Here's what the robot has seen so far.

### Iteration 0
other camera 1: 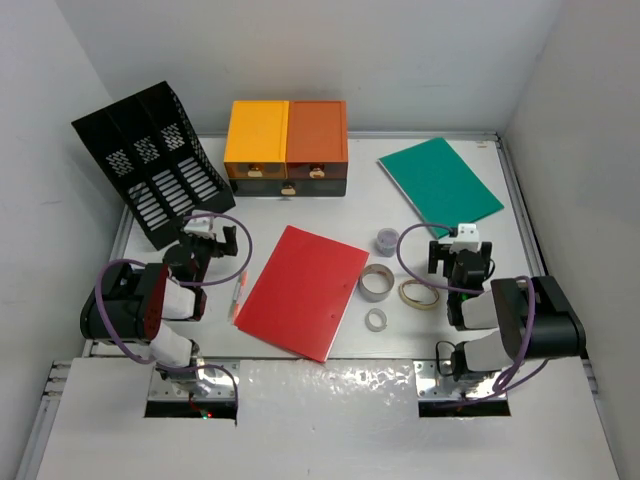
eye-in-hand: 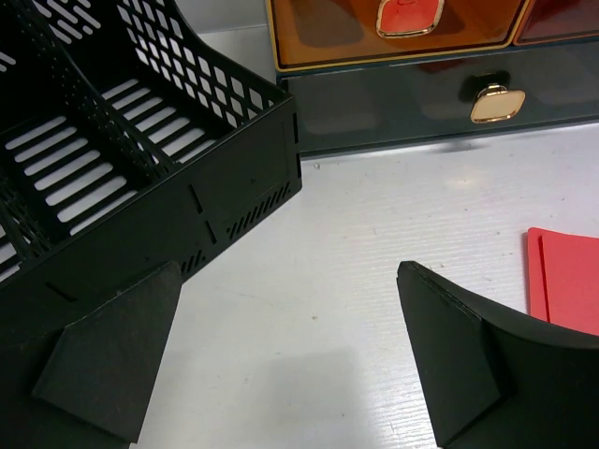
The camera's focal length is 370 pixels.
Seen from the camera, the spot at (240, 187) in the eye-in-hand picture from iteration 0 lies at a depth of 9.1 inches.

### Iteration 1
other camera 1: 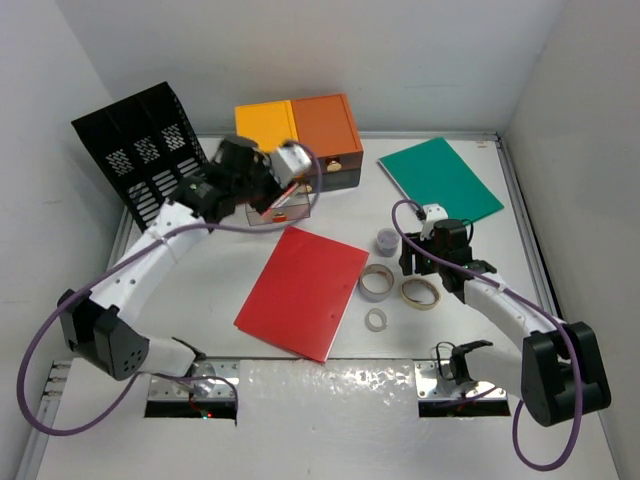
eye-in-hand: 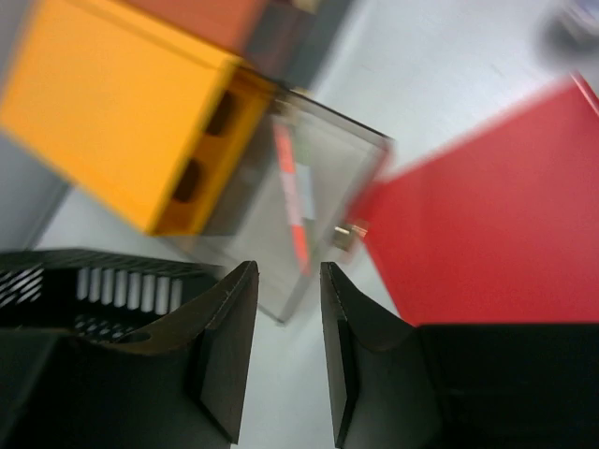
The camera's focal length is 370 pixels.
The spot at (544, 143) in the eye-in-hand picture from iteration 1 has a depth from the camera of 12.8 inches.
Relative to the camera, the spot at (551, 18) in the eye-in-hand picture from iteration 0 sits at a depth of 9.4 inches.
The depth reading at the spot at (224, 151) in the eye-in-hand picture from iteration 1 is 13.9 inches.
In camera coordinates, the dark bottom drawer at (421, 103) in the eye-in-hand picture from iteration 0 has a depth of 11.0 inches.
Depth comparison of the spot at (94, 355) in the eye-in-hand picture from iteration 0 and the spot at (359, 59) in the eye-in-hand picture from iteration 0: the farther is the spot at (359, 59) in the eye-in-hand picture from iteration 0.
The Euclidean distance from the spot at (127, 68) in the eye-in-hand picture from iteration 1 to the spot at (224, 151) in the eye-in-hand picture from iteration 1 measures 4.1 inches.
